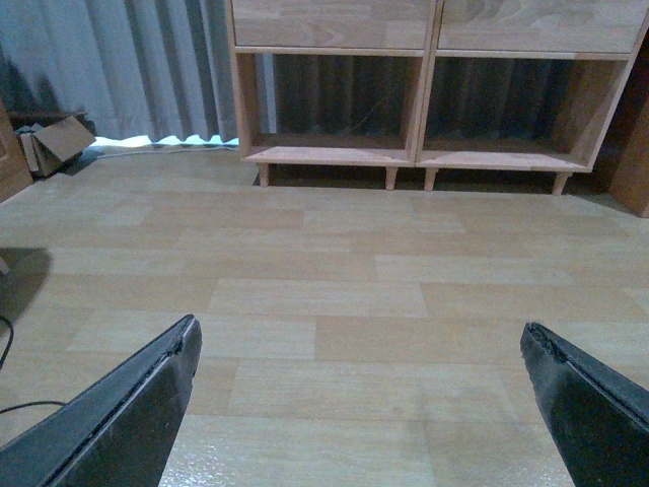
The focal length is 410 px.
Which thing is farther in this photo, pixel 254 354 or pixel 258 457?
pixel 254 354

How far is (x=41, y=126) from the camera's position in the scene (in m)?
1.655

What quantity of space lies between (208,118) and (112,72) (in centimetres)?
42.9

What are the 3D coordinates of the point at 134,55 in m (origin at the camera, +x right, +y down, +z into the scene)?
(-0.782, -0.800, 1.654)

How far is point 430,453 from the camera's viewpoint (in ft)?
2.045

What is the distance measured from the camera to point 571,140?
1.543 m

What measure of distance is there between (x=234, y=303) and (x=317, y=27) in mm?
832

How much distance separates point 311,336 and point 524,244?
704 millimetres

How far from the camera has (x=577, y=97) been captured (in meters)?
1.503

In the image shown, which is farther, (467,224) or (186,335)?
(467,224)

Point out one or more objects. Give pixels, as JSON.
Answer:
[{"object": "shelf", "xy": [335, 154]}, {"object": "cardboard box", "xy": [56, 142]}]

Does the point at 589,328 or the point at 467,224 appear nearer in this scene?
the point at 589,328

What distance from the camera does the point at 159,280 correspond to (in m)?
0.983

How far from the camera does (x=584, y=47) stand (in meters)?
1.198

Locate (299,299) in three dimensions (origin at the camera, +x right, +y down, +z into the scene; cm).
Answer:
(-5.6, 11.6, 93.0)

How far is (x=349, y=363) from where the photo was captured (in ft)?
2.544

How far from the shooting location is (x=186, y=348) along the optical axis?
0.091 meters

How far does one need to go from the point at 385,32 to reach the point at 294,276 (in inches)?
30.18
